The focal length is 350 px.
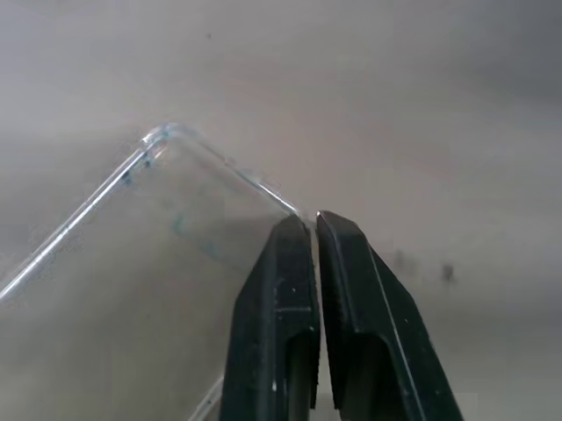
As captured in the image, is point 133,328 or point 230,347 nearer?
point 230,347

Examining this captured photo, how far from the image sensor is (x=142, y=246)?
0.10 meters

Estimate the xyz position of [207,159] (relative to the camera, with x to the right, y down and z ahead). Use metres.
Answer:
(-0.023, -0.017, 0.109)

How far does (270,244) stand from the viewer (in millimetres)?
81

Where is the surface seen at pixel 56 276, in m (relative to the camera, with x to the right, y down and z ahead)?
(-0.063, 0.018, 0.096)

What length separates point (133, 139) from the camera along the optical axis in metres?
0.11

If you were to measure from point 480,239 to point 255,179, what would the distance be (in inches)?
2.81

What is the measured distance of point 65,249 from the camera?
99 millimetres

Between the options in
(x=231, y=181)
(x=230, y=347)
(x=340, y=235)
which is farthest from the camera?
(x=231, y=181)

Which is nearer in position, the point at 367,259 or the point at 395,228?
the point at 367,259

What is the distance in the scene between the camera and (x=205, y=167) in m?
0.11

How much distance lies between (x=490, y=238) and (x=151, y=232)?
103mm

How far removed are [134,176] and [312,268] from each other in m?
0.07

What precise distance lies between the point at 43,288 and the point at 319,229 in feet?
0.26

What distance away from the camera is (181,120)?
4.35 inches

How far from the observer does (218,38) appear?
0.392 feet

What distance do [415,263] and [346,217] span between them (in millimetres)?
25

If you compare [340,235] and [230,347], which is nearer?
[230,347]

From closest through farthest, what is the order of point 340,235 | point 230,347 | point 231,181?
point 230,347 < point 340,235 < point 231,181

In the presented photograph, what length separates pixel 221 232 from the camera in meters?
0.10

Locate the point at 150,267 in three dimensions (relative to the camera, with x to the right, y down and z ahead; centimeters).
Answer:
(-3.7, 1.6, 10.0)

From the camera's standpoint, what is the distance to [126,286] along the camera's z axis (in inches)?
3.84

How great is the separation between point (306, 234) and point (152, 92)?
7.0 cm
